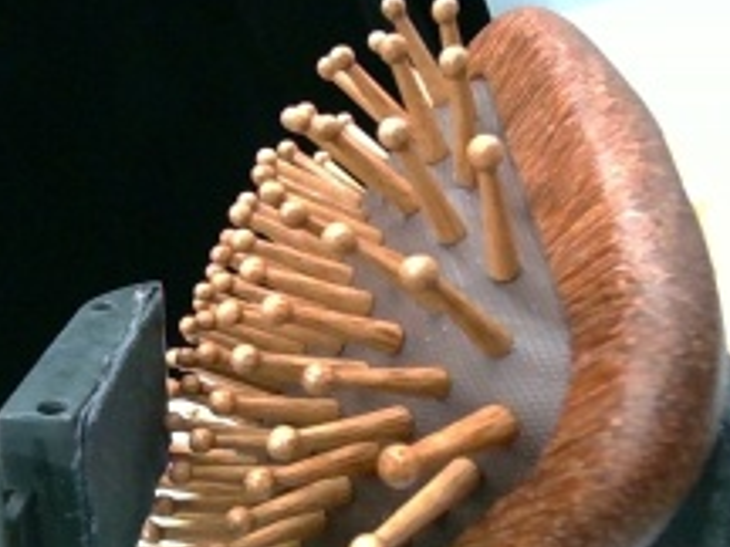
The distance from the camera to point 62,187 is 1.25 m.
The estimated distance from point 616,25 to point 194,251 is 0.96 m.
The estimated depth of point 194,251 from the camera is 1.43 m.
Of the two, point 25,69 and point 217,136, the one nearest the camera is point 25,69.
The distance from the camera to point 373,72 is 1.60 m.
The camera depth at point 616,25 is 1.53 m.
The vector from point 25,69 to point 89,187 has a length of 0.22 m.
The camera is separated from point 89,187 by 1.28 m.
